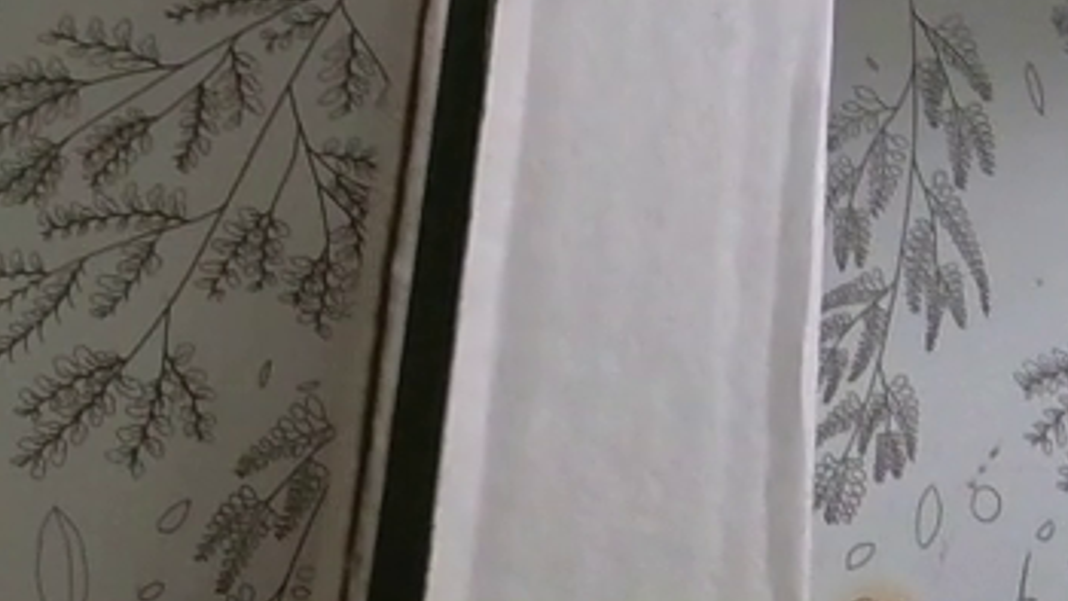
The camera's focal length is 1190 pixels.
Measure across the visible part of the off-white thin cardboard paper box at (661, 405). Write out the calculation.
True size ≈ 2.5 cm
Edge pixels: (451, 394), (811, 413)
Apparent size = √((811 - 451)² + (413 - 394)²) = 361 px
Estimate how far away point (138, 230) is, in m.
0.215
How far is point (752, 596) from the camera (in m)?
0.079
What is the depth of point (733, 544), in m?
0.080
